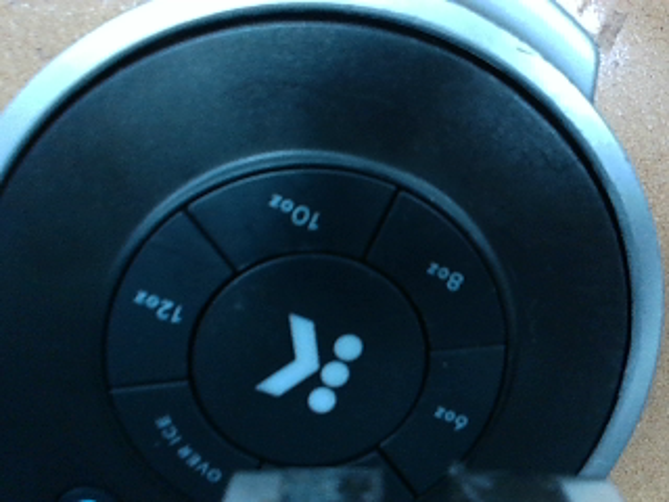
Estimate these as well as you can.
Give the 3D distance separating the point at [617, 323] and the point at [9, 130]. Give it in cm. Format: JSON
Answer:
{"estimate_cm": 9.9}
Calculate the distance from the point at [3, 147] to the point at [552, 235]. Give it in cm. Format: JSON
Answer:
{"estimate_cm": 8.4}
Depth estimate for the point at [279, 168], please. Give it in cm. Format: JSON
Answer:
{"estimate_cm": 9.6}
how far the point at [134, 109] from the point at [224, 341]
Give it in cm. Format: JSON
Answer:
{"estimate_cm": 3.8}
Range to the point at [9, 130]? Give it in cm. Format: JSON
Answer:
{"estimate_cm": 9.2}
Distance from camera to the point at [3, 147]: does it exceed 20 cm? Format: JSON
Answer:
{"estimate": false}
Is the point at [552, 235] less than 20 cm away from where the picture was taken? Format: JSON
Answer:
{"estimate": true}
